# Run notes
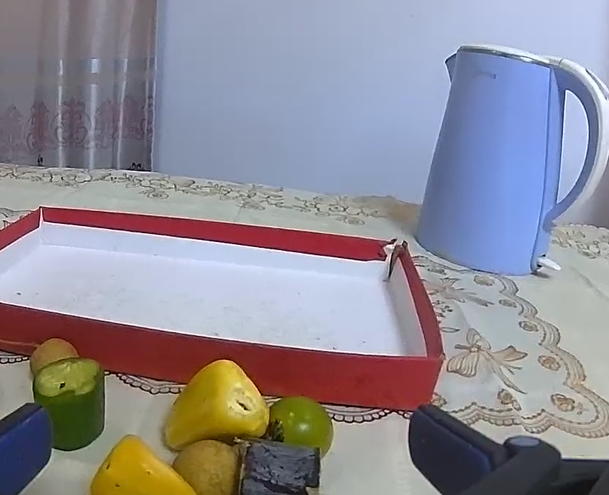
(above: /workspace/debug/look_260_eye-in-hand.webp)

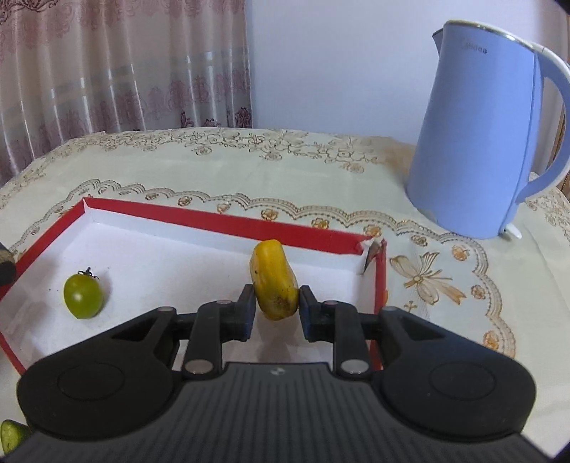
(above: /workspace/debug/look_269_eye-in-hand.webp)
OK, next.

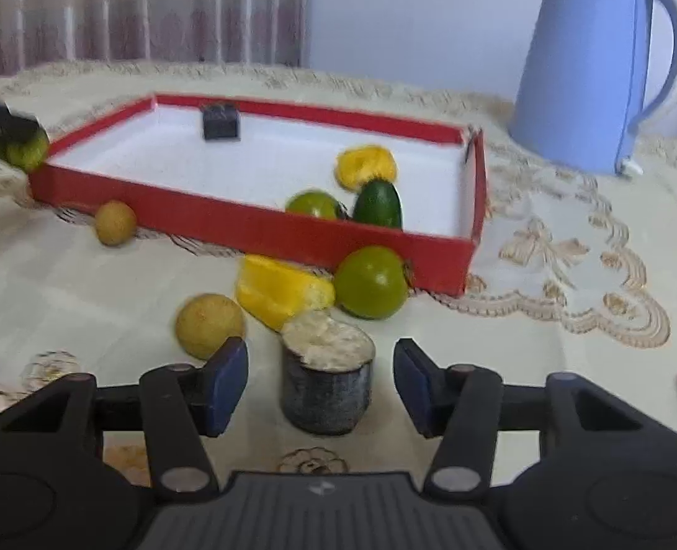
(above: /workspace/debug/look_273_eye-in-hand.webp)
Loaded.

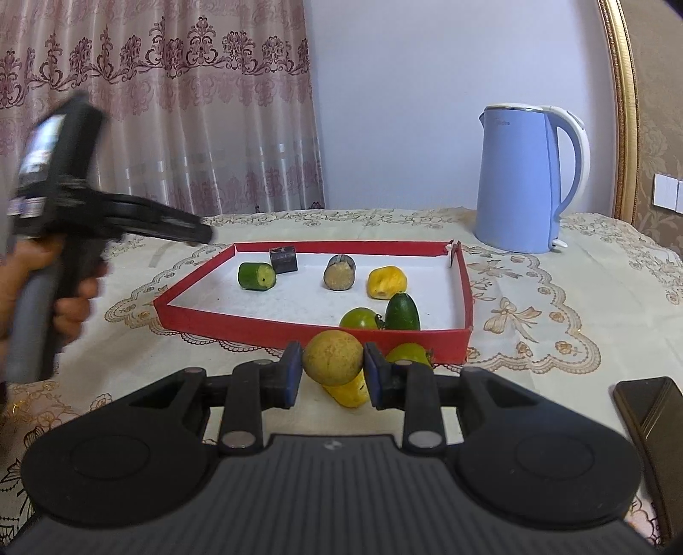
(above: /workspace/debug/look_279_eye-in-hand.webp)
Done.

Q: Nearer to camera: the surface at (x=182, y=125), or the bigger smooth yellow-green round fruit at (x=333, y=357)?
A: The bigger smooth yellow-green round fruit at (x=333, y=357)
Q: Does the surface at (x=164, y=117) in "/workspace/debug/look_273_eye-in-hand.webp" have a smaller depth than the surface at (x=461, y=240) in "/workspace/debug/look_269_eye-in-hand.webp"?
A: No
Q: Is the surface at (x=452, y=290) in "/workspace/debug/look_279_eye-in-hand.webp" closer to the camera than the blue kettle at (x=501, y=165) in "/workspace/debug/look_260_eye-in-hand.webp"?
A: Yes
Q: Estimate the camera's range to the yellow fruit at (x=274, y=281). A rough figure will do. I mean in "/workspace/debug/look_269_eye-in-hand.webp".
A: About 5 in
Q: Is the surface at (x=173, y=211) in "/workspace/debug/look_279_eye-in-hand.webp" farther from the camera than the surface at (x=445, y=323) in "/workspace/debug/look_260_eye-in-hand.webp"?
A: No
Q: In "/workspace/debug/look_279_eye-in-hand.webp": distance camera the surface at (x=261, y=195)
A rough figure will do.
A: About 53 in
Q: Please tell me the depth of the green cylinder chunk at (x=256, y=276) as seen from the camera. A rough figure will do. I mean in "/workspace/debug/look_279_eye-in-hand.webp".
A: About 15 in
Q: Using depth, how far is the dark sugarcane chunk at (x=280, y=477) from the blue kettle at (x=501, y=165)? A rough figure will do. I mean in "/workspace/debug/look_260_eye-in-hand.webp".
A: About 17 in
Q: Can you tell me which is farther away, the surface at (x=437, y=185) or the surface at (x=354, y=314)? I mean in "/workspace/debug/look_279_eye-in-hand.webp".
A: The surface at (x=437, y=185)
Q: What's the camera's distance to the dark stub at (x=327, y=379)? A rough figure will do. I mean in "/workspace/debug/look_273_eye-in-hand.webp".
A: About 6 in
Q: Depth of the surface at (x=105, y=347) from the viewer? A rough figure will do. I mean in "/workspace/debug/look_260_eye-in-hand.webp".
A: About 11 in
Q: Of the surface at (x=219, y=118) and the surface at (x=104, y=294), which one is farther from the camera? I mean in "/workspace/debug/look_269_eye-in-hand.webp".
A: The surface at (x=219, y=118)
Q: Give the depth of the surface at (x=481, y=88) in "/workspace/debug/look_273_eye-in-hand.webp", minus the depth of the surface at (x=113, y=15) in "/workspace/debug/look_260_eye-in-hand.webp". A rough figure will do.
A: -7 in
